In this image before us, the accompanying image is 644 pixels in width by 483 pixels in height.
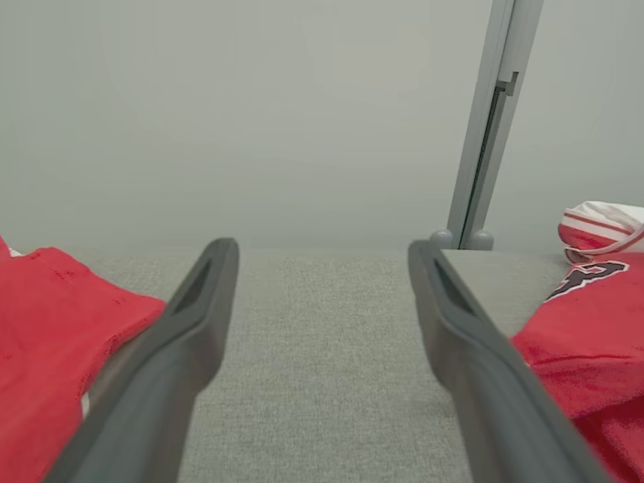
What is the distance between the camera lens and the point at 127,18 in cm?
57.6

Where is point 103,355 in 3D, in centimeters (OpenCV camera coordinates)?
(-12.3, 6.4, 25.7)

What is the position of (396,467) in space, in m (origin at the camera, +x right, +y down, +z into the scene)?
(0.037, 0.113, 0.226)

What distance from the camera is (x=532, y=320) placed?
0.315 metres

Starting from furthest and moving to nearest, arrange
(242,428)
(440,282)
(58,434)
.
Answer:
(242,428), (58,434), (440,282)

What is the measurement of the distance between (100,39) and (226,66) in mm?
168

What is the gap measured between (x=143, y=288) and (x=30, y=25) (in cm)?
45.8

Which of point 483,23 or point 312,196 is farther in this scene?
point 312,196

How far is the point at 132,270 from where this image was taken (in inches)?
15.43

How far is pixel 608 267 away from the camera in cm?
34.9

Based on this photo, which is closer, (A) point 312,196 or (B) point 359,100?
(B) point 359,100

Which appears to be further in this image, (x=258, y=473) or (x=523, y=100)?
(x=523, y=100)

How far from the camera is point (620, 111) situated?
64.6cm

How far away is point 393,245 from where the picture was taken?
0.752 meters

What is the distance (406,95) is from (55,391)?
21.90 inches

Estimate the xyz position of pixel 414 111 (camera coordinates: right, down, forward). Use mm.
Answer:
(135, -190, 644)

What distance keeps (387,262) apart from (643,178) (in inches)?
21.82

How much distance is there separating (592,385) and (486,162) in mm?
507

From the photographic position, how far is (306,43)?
23.46 inches

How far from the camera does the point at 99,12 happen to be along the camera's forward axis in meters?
0.572

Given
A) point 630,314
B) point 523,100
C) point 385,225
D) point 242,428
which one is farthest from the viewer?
point 385,225

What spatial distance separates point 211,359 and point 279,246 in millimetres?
665

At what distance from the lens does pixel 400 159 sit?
0.679 metres
